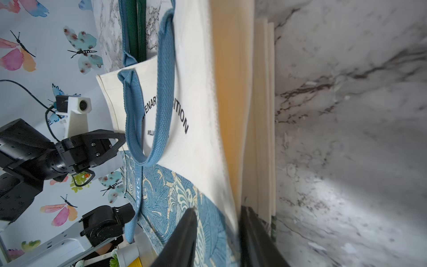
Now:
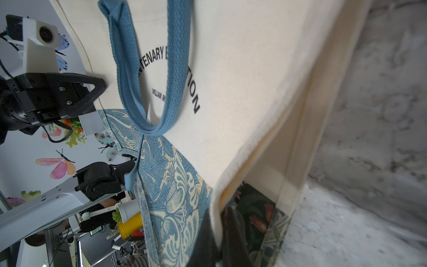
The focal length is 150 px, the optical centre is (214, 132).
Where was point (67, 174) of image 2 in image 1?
[68, 220]
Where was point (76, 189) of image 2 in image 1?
[81, 234]
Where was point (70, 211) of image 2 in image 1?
[72, 258]
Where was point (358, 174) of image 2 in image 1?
[287, 209]
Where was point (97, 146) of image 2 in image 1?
[99, 189]
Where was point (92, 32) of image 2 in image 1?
[110, 104]
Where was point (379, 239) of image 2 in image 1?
[307, 254]
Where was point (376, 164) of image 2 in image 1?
[293, 203]
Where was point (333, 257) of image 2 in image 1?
out of view
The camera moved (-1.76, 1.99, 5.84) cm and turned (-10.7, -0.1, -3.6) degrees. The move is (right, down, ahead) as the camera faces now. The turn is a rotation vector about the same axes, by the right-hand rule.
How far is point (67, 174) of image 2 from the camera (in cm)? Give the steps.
Same point in image 1: (68, 220)
Lens distortion: small, but non-square pixels can throw off triangulation
Depth ≈ 61.0 cm
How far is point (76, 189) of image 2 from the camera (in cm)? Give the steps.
Same point in image 1: (81, 234)
Lens distortion: small, but non-square pixels can throw off triangulation
Depth ≈ 36.6 cm
